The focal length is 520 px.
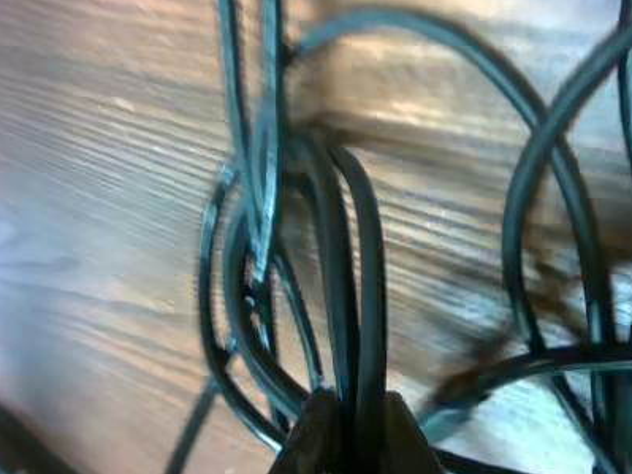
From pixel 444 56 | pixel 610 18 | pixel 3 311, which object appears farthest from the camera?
pixel 3 311

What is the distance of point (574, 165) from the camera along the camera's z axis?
0.093 metres

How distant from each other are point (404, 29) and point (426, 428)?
10.5 cm

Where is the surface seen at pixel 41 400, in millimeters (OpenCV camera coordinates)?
(-183, 110, 369)

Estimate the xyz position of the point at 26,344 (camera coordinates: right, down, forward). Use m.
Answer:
(-0.178, 0.067, 0.341)

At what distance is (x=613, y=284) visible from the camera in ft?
0.320

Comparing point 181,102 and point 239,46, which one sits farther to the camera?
point 181,102

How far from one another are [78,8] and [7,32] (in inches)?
2.06

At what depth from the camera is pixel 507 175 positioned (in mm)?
103

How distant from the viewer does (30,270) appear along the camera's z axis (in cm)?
28.7

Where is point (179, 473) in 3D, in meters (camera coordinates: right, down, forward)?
(-0.068, 0.120, 0.272)

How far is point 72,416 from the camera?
343 millimetres

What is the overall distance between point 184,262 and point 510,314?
0.120m

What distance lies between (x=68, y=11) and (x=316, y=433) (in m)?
0.166

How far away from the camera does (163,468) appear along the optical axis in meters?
0.284

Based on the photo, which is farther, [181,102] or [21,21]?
[21,21]

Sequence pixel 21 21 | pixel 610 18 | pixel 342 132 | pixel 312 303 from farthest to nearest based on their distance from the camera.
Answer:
pixel 21 21
pixel 312 303
pixel 342 132
pixel 610 18

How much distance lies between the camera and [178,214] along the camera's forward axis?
18.2 cm

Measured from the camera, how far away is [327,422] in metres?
0.075

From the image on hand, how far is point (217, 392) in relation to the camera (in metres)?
0.214

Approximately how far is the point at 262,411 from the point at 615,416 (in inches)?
4.97

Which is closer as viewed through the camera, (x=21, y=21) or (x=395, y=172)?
(x=395, y=172)

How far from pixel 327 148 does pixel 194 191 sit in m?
0.063
